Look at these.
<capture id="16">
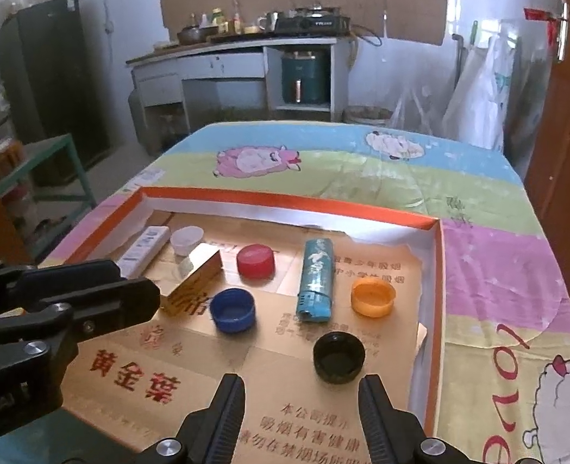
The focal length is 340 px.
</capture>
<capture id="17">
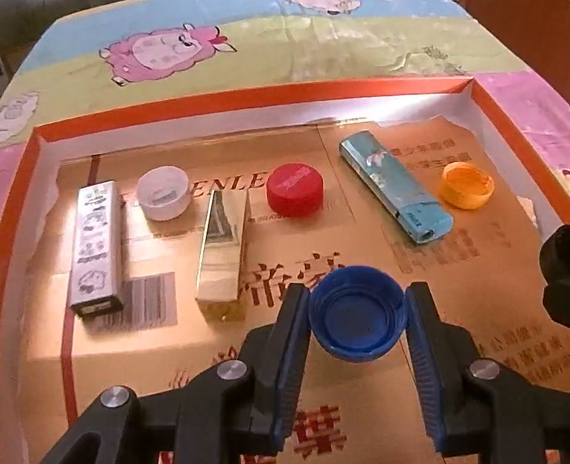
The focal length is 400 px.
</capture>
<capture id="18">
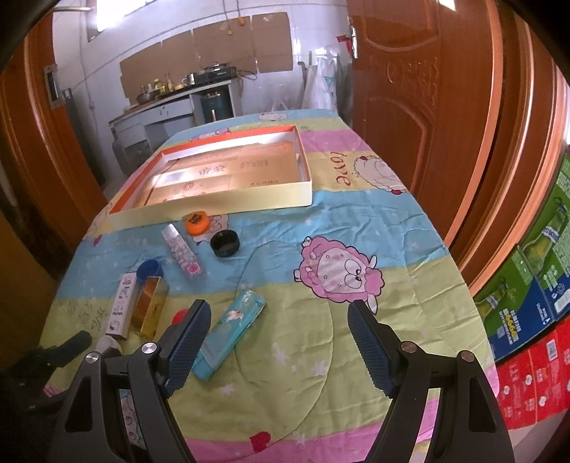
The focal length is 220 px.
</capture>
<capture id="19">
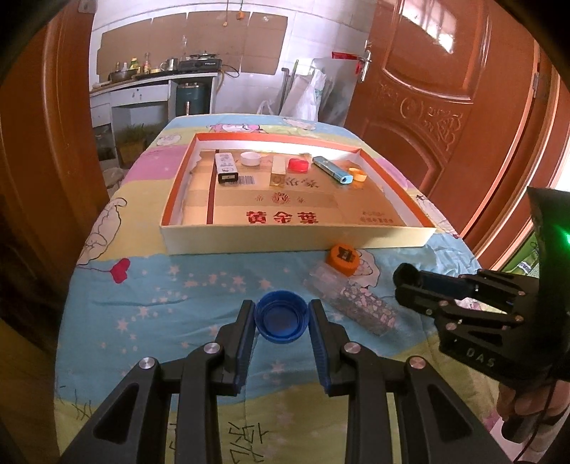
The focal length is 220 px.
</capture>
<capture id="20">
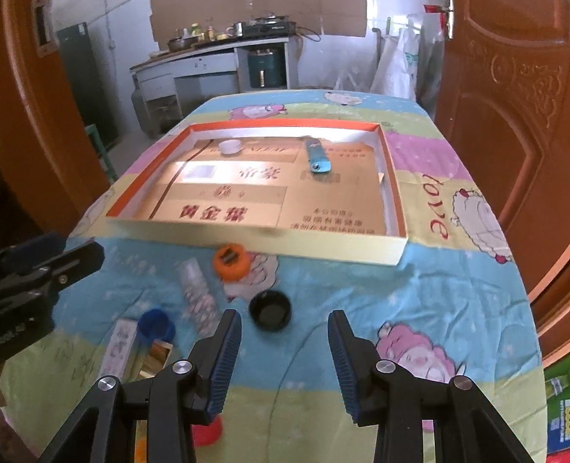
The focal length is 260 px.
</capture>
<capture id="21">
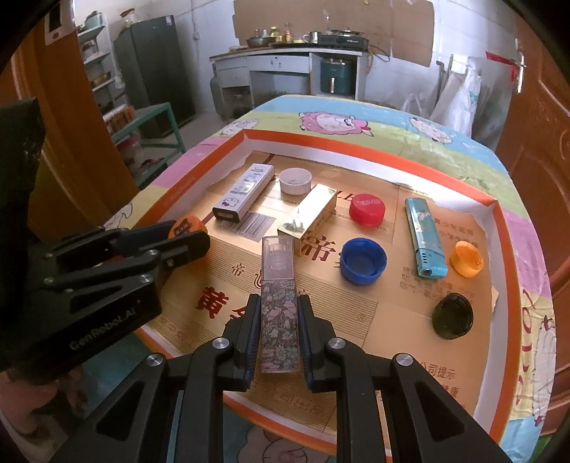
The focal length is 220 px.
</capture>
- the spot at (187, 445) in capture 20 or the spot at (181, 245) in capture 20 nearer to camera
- The spot at (187, 445) in capture 20
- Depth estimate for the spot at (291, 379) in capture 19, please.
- ~12.4 centimeters
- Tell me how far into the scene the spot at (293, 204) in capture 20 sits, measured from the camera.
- ~26.7 centimeters
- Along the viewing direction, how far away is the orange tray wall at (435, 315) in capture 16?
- ~18.6 centimeters
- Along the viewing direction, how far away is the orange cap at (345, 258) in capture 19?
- ~19.1 centimeters
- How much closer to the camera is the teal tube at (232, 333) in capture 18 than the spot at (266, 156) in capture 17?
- 7.8 centimeters
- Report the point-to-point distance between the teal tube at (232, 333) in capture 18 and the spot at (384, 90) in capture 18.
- ~89.3 centimeters
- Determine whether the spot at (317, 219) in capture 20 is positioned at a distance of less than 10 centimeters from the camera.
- No
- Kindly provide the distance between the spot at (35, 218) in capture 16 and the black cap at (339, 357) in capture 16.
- ~208.5 centimeters
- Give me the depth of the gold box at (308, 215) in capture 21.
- ~15.1 centimeters
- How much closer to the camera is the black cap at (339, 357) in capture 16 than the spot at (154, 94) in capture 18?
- 114.0 centimeters
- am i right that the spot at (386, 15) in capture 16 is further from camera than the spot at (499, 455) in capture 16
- Yes
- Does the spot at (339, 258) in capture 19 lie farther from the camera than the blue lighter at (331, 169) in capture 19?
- No
